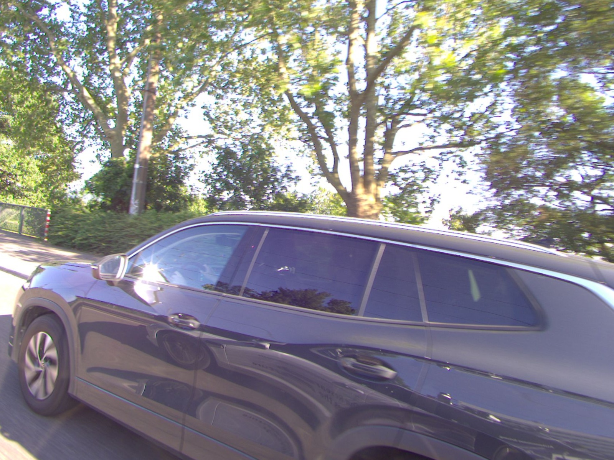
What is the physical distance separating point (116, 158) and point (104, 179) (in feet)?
5.45

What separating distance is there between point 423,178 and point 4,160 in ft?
143

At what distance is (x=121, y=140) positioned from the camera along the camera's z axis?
15.3m

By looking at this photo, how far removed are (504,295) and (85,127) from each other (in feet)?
78.1

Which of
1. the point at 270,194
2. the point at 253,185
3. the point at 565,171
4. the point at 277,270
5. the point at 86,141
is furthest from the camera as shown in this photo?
the point at 86,141

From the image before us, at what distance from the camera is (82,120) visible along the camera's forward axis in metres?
21.9

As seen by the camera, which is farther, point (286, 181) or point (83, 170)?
point (83, 170)

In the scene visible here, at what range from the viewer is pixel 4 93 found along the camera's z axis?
17.0 metres

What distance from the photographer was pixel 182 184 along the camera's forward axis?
15159 mm

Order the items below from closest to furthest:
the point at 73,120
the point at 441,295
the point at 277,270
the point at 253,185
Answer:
1. the point at 441,295
2. the point at 277,270
3. the point at 253,185
4. the point at 73,120

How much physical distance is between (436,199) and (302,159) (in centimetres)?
726

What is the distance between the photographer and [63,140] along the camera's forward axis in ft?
67.0

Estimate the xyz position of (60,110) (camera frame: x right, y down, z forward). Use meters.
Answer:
(-12.97, -6.04, 19.85)

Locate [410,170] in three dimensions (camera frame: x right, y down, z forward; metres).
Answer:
(3.78, -2.11, 14.04)

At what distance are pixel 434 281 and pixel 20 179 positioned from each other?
5094cm

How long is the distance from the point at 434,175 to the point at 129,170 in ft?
38.5

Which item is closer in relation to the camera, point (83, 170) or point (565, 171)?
point (565, 171)

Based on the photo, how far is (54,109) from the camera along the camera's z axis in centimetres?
1956

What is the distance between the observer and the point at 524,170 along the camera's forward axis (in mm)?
8628

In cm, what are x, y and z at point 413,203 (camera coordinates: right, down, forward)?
(449, -108, 1618)

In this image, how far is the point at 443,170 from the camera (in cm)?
1465

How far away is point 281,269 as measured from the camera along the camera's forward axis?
145 inches
